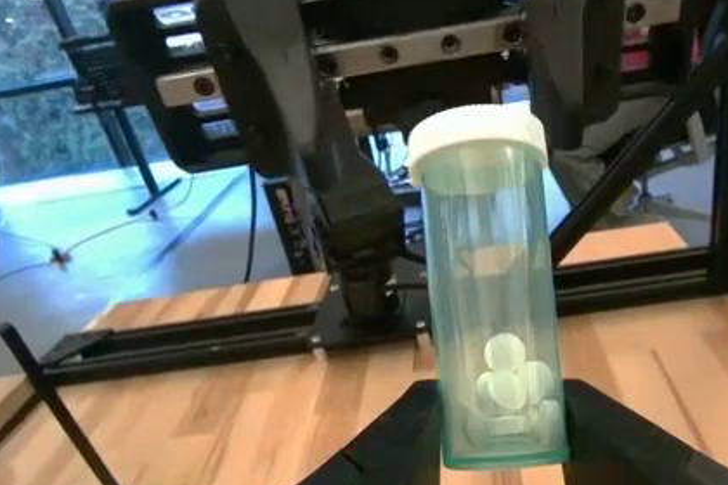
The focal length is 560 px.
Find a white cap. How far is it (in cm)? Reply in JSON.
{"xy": [484, 122], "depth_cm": 10.0}
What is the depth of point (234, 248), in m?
2.951
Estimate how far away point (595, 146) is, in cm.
196.5
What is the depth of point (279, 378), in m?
0.557
